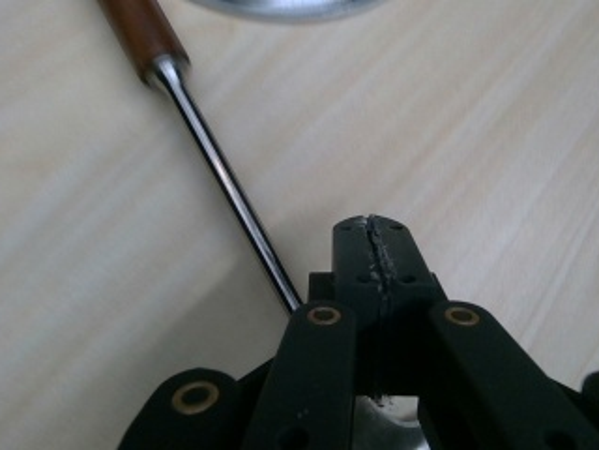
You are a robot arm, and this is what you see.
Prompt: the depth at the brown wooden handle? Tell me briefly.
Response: Maybe 137 millimetres.

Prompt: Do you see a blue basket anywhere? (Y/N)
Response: N.

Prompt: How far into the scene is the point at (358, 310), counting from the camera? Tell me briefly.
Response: Somewhere near 78 millimetres.

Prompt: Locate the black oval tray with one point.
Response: I can't see the black oval tray here.

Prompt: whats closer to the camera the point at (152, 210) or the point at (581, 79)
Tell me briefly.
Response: It looks like the point at (152, 210) is nearer.

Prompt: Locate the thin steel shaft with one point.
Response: (225, 184)

